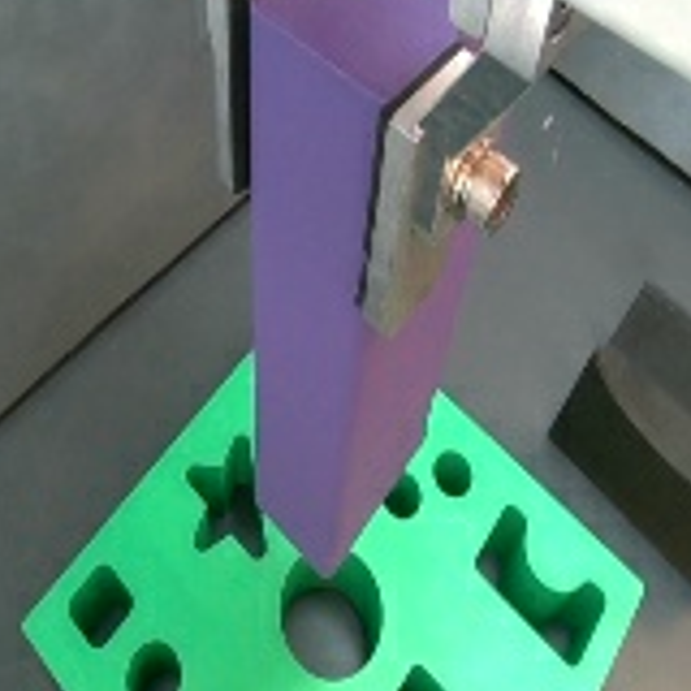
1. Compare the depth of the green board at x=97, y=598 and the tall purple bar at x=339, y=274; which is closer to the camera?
The tall purple bar.
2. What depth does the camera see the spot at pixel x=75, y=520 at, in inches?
Around 15.7 in.
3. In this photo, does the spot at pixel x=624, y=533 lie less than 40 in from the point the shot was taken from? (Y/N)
Y.
